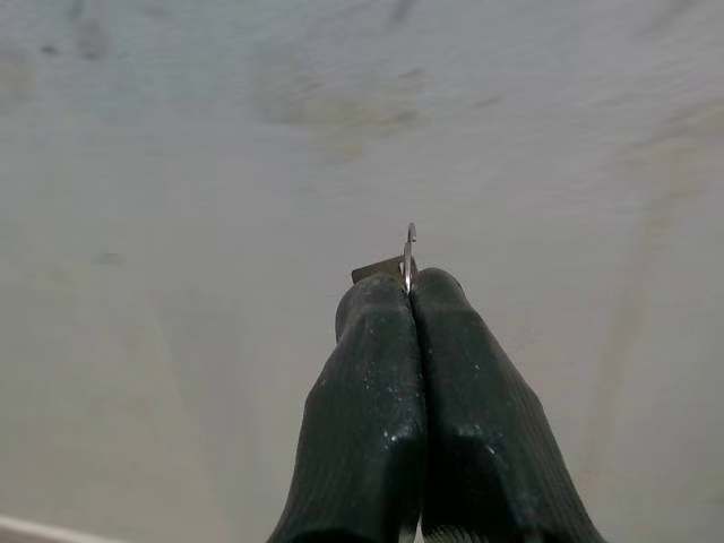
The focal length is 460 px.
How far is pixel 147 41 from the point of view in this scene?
352mm

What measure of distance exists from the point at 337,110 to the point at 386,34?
0.207ft

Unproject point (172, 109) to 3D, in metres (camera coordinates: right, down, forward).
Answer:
(-0.156, -0.127, 0.375)

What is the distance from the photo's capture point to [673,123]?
11.85 inches

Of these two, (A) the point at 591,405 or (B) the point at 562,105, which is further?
(A) the point at 591,405

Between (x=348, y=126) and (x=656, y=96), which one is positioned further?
(x=348, y=126)

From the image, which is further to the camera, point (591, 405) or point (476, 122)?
point (591, 405)

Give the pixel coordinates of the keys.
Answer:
(408,255)

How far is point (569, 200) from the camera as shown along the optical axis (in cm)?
33.9

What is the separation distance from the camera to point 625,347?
1.264 ft

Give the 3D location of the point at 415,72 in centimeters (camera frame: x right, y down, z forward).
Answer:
(3.6, -13.4, 32.1)

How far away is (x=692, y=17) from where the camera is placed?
27.1 centimetres

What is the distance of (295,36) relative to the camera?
0.33 metres

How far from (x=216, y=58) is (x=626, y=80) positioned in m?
0.29

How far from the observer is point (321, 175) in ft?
1.23

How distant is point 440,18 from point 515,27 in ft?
0.16

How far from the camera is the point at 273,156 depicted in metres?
0.38

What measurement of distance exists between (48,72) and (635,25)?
0.44m
